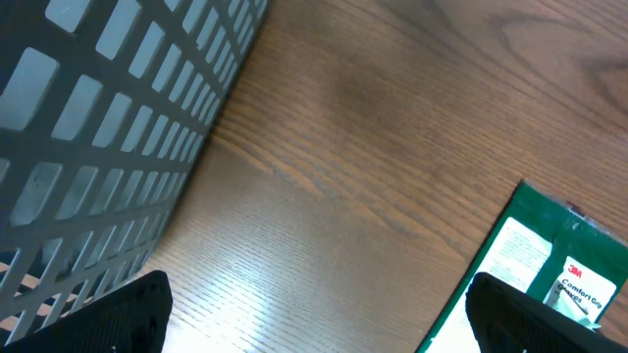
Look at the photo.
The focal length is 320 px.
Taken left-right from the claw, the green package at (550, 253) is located 240 mm right.
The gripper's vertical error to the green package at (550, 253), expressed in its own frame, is 140 mm down.
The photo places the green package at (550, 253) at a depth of 322 mm.
